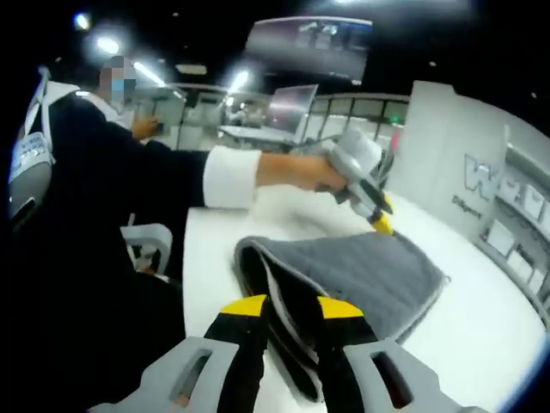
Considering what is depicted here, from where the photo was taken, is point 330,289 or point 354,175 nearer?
point 330,289

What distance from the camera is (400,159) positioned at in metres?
2.313

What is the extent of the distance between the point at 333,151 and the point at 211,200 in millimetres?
213

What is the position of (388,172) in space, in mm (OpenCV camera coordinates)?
(1584, -643, 2457)

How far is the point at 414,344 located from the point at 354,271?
0.128 metres

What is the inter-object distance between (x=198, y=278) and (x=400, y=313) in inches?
8.64

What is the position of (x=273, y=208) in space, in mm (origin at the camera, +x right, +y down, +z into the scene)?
(-25, -10, 362)

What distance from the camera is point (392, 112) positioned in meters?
2.865

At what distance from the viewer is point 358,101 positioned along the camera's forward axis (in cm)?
357.5

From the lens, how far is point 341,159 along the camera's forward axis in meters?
0.252

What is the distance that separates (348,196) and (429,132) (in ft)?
9.201

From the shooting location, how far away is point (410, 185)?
2251mm

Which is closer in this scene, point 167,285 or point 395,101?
point 167,285

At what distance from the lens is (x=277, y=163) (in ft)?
0.965

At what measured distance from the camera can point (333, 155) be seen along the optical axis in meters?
0.260

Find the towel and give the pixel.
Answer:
(344,271)

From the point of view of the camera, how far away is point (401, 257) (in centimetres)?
25.1

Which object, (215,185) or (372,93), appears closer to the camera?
(215,185)
